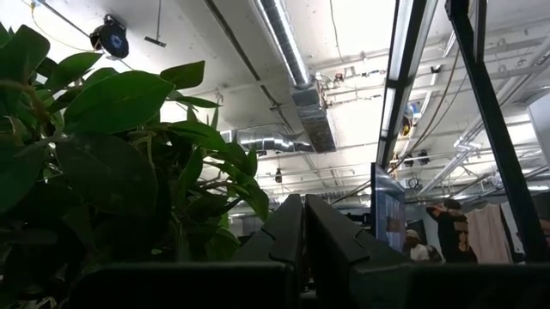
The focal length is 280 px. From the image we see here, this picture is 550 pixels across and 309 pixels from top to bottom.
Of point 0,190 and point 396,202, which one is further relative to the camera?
point 396,202

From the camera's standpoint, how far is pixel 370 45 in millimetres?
2650

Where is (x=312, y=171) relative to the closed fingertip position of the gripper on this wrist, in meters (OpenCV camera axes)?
(0.617, 0.230, 4.915)

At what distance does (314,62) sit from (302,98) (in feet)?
1.334

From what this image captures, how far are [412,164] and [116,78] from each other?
535.9 cm

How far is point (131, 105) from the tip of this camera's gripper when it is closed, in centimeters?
8.1

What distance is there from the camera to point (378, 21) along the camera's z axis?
7.913ft

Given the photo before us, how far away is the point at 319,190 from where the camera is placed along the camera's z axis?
5.366 meters

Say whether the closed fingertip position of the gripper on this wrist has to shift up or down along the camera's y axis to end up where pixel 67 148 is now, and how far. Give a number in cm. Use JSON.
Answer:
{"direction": "up", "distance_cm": 2.2}

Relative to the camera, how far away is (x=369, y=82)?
300.1 centimetres

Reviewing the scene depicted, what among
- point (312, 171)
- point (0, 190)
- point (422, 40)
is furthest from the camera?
point (312, 171)

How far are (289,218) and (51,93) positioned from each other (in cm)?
15.0

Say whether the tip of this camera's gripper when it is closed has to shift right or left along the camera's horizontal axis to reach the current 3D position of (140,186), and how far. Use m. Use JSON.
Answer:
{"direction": "left", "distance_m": 0.061}

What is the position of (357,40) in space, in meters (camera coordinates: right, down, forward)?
(0.758, -1.101, 2.614)

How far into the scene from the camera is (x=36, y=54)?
103mm

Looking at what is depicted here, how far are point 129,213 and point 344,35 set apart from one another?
280.6 cm

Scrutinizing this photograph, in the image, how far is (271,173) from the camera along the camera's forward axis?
503.4 centimetres

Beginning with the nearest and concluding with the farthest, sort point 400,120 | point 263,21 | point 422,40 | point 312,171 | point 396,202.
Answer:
point 396,202 < point 422,40 < point 263,21 < point 400,120 < point 312,171

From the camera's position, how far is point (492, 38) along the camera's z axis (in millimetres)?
2499

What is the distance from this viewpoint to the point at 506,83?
2924mm

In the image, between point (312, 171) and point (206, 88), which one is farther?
point (312, 171)

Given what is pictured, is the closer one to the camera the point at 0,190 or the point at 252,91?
the point at 0,190

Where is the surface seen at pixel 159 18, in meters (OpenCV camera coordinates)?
(-0.991, -1.168, 2.317)

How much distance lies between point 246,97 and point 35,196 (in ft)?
11.327

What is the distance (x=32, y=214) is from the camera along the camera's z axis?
0.377ft

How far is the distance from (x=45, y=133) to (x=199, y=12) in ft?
8.565

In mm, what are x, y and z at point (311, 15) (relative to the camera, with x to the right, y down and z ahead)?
(293, -1223, 2391)
